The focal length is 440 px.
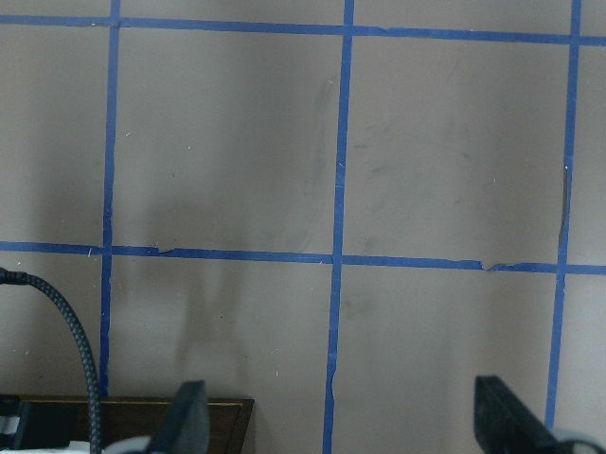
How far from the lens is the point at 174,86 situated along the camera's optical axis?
458 mm

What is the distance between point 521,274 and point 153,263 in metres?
0.391

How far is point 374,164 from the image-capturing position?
0.461 meters

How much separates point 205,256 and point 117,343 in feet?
0.442

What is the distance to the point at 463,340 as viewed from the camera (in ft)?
1.544

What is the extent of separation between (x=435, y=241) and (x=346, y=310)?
12.0 centimetres

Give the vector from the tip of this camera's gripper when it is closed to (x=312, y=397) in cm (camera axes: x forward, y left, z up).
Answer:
(31.5, 0.3, -12.5)

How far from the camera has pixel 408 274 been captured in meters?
0.467

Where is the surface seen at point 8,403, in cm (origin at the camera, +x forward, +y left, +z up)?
(27.1, 18.3, -10.9)

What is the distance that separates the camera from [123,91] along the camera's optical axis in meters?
0.458

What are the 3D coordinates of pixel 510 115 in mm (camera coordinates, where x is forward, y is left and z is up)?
(458, -216, 118)

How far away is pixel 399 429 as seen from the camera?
476 millimetres

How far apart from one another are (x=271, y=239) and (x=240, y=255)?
37 mm

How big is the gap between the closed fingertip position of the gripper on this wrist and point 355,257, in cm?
31.0

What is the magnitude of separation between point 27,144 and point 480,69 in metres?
0.480

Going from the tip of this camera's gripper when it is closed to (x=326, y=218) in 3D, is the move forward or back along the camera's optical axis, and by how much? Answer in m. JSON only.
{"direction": "forward", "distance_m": 0.304}

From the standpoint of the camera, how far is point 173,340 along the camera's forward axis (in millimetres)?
472

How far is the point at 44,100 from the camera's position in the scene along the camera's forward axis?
45.9 centimetres

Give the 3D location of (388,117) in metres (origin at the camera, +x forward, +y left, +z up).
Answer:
(0.459, -0.088, 0.116)

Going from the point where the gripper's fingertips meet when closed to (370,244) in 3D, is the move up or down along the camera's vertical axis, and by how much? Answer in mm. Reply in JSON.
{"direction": "up", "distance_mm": 41}

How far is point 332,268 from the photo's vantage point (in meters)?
0.468

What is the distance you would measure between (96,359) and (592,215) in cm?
55.2
